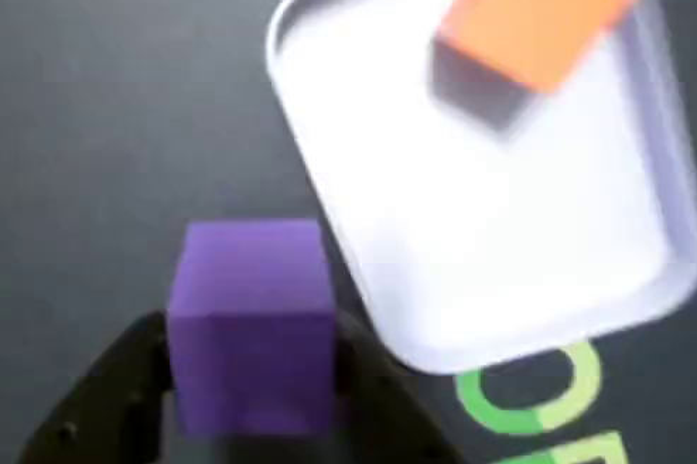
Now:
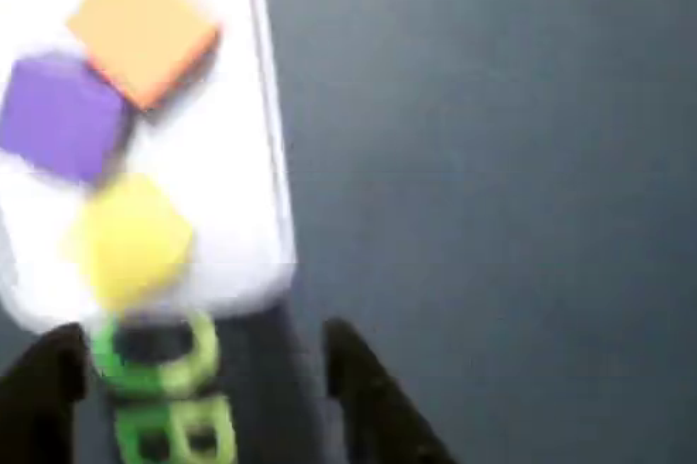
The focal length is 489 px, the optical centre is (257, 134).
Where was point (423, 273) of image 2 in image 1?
out of view
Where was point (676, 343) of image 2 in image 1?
out of view
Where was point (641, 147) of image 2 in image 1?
out of view
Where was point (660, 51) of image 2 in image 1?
out of view
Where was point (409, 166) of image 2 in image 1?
out of view
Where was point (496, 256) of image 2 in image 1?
out of view
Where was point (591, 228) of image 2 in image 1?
out of view
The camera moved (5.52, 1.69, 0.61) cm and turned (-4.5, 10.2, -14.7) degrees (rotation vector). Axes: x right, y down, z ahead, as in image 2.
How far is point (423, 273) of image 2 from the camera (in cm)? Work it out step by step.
In image 1: out of view, so can't triangulate
Depth by eye ≈ 15.1 cm
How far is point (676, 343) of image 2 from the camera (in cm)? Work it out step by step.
In image 1: out of view, so can't triangulate
Depth by eye ≈ 15.9 cm
